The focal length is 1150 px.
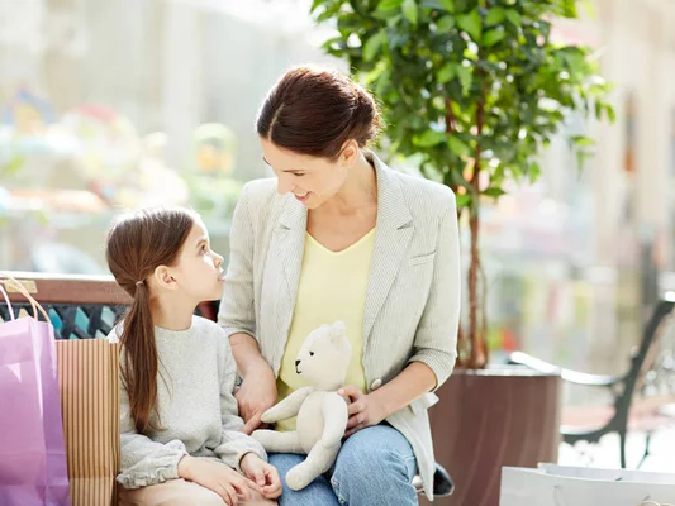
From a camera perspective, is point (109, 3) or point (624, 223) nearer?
point (109, 3)

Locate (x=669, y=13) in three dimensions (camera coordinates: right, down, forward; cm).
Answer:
(513, -371, 1784)

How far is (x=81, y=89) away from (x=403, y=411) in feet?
25.9

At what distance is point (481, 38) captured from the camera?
347 centimetres

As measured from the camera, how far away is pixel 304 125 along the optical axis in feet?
7.96

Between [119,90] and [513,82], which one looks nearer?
[513,82]

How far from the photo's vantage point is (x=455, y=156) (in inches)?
139

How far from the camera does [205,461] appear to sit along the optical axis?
2.20m

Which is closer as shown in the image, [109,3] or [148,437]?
[148,437]

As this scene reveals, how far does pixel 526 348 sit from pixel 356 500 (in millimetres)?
8348

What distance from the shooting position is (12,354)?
1.99 metres

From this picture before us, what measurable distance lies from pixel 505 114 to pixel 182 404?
1.79m

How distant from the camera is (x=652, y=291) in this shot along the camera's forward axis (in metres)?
10.3

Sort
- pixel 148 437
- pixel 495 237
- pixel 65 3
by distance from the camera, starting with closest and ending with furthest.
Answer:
pixel 148 437 → pixel 65 3 → pixel 495 237

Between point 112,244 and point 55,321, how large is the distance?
0.44m

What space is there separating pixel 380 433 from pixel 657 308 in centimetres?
260

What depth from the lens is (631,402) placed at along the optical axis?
4787 millimetres

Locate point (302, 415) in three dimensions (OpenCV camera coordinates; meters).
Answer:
(-0.07, 0.34, 2.41)

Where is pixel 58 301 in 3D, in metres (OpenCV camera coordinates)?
(-0.64, 0.11, 2.65)

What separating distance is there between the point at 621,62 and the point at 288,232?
14.5m

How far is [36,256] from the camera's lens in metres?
7.82

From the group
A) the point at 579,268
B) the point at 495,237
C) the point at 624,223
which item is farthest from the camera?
the point at 624,223

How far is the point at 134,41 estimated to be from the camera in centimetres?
1022
